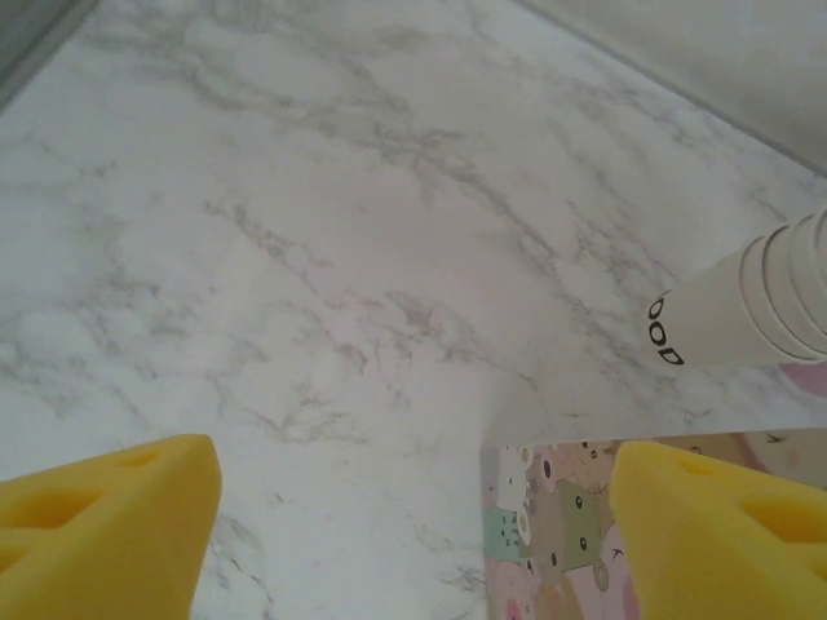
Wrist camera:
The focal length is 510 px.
Looking at the image, how far left or right of the fingertips is the white paper cup at [699, 326], in centimetres? Return JSON. Positive means right.
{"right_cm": 19.4}
Along the tool's pointing axis, how far past the tip is the white paper cup at [699, 326], in centimetres? Return JSON.
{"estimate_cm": 23.1}
